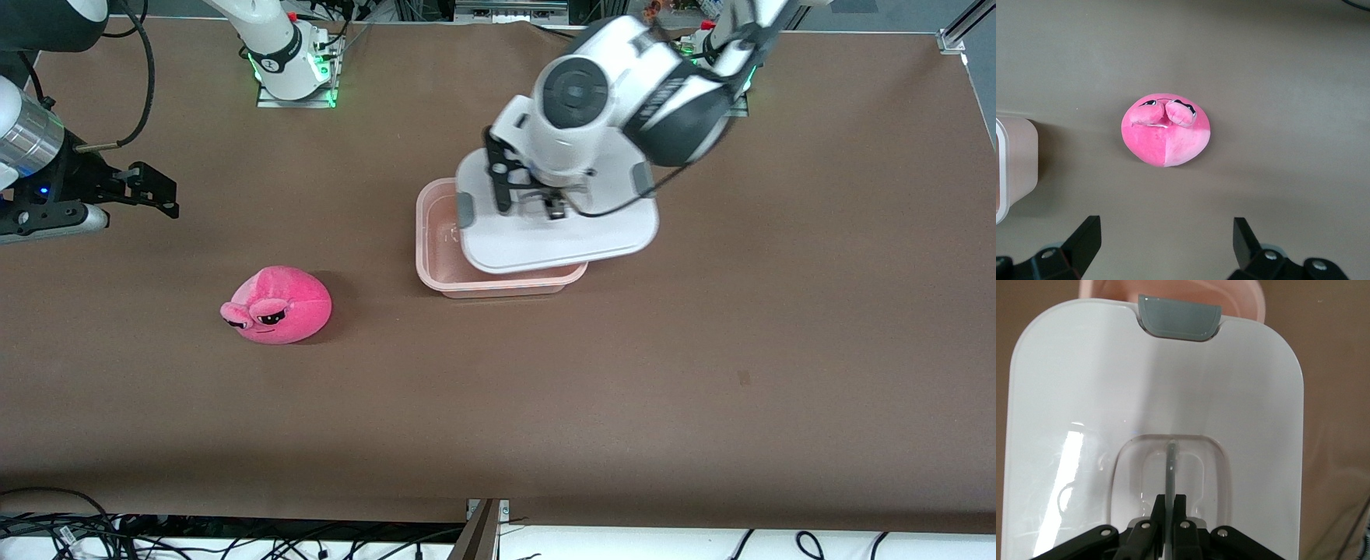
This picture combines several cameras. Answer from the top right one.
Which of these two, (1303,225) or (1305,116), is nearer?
(1305,116)

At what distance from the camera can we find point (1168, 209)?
58.2cm

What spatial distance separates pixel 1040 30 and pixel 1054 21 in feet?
0.125

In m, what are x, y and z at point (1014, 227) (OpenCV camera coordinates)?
(-0.447, 0.229, 0.589)

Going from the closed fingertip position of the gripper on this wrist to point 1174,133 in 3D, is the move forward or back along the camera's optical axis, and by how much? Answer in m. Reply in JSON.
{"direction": "forward", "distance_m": 0.253}

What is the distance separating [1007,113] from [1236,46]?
1.888ft

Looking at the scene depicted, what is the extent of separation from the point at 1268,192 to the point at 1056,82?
588mm

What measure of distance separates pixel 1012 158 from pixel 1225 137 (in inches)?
17.84

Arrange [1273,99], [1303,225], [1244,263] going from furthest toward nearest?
[1303,225]
[1273,99]
[1244,263]

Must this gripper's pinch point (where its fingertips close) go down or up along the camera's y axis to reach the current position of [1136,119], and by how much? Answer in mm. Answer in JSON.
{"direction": "up", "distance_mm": 94}

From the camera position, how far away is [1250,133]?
1.825ft

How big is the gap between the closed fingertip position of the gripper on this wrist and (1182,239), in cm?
47.5

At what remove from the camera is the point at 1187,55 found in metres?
0.530

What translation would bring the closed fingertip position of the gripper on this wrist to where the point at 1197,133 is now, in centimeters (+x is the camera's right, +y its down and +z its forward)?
(3.6, -7.4, 28.3)

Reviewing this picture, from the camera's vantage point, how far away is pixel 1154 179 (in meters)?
0.572

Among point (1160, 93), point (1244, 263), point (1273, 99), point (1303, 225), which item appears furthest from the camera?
point (1303, 225)

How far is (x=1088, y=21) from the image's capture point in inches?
20.47

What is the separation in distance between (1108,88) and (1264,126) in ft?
1.272

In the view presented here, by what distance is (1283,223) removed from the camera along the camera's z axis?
588 millimetres

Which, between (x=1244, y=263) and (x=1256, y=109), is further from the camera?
(x=1256, y=109)

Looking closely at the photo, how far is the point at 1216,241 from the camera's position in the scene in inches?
23.41

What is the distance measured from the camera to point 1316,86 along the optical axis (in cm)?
54.0

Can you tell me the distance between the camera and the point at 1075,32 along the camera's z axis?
52.3cm

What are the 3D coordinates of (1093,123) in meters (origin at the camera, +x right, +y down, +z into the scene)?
(-0.223, -0.043, 0.552)

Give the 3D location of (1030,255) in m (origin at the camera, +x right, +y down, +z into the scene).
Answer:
(-0.412, 0.307, 0.600)

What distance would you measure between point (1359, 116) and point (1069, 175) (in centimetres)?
73.5

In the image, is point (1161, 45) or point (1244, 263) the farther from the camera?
point (1161, 45)
